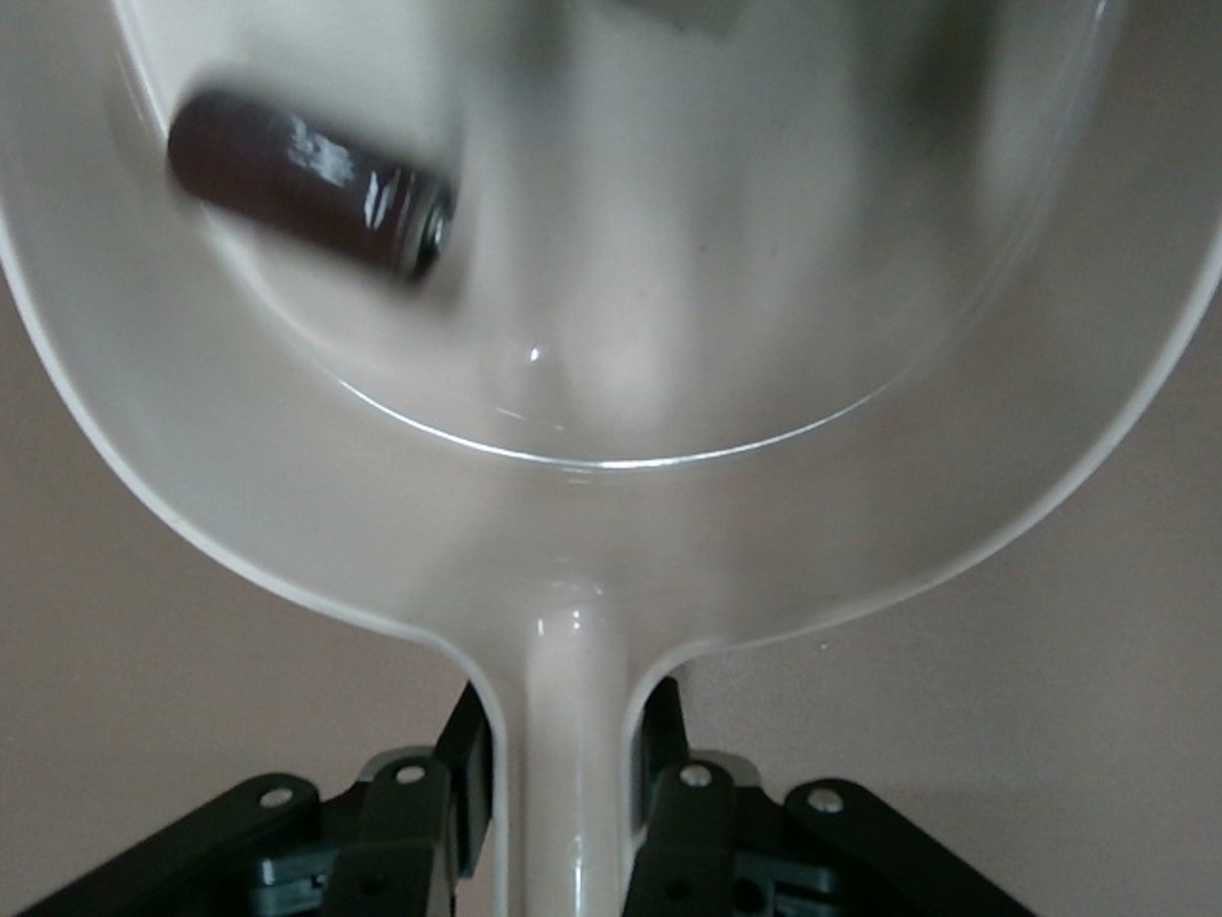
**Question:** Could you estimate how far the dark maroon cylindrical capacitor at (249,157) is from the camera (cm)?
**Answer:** 15.5 cm.

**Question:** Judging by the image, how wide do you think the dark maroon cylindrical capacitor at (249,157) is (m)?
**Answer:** 0.024 m.

